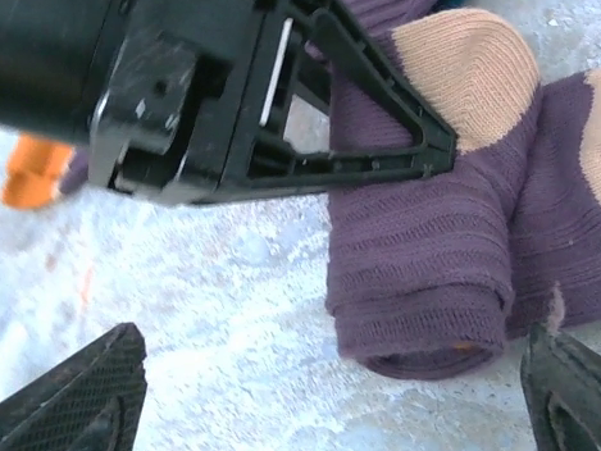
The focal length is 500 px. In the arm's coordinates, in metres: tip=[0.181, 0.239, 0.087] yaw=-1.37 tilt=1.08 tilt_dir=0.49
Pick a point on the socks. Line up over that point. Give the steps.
Socks: pixel (446, 232)
Where the gripper would land: (457, 399)
Gap right in the image ~ 0.014 m (as if seen from straight overhead; perspective puts the point's pixel left of the landing spot)
Gap up in the image ~ 0.038 m
Image right, in the arm's axes = (cos(yaw), sin(yaw)) = (cos(-1.37), sin(-1.37)) = (0.199, -0.980)
Image up, in the arm's axes = (-sin(yaw), cos(yaw)) = (0.980, 0.199)
Move = gap right * image right + gap up * image up = 0.014 * (0.199, -0.980) + 0.038 * (0.980, 0.199) = (0.040, -0.006) m
New position = tip + move = (0.181, 0.239) + (0.040, -0.006) = (0.221, 0.233) m
Distance to move = sqrt(0.040**2 + (-0.006)**2) = 0.040 m
Lined up to begin with (within 0.02 m)? 0.040 >= 0.02, so no
